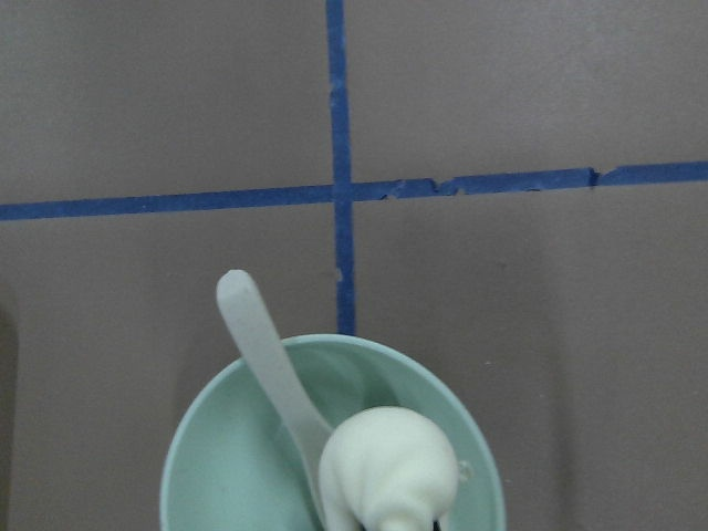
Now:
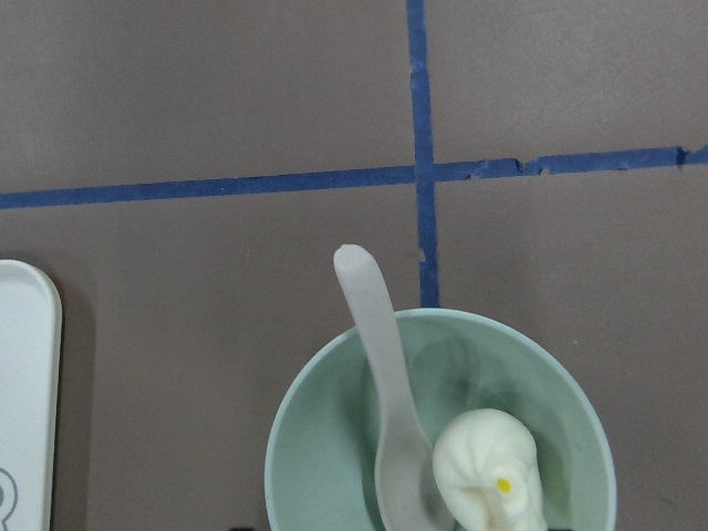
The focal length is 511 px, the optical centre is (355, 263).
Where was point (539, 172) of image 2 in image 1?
[454, 192]
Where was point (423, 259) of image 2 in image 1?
[340, 279]
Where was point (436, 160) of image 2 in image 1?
[354, 180]
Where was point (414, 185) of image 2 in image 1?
[332, 204]
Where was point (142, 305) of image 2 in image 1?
[63, 324]
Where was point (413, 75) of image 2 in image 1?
[332, 94]
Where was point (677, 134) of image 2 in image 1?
[590, 155]
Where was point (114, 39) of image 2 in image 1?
[41, 55]
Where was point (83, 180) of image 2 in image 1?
[8, 198]
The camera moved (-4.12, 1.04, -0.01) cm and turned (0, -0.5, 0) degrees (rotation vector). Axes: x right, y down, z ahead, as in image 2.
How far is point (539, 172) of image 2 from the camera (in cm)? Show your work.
In image 1: (454, 192)
Lens distortion: small
Without the rotation = (454, 192) rotated by (0, 0.5, 0) degrees = (459, 192)
Shift in x = 459 - 539 = -80 px
Pixels from centre = 459 - 355 = 104 px
Depth = (focal length · move right - pixels from centre · move ahead) / shift = (511 · (-4.12) - 104 · (-0.01)) / (-80) = (-2105.32 - (-1.04)) / (-80) = -2104.28 / (-80) = 26.3 cm
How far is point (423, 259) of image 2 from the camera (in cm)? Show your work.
In image 1: (340, 279)
Lens distortion: small
Without the rotation = (340, 279) rotated by (0, 0.5, 0) degrees = (344, 279)
Shift in x = 344 - 423 = -79 px
Pixels from centre = 344 - 355 = -11 px
Depth = (focal length · move right - pixels from centre · move ahead) / shift = (511 · (-4.12) - (-11) · (-0.01)) / (-79) = (-2105.32 - 0.11) / (-79) = -2105.43 / (-79) = 26.7 cm
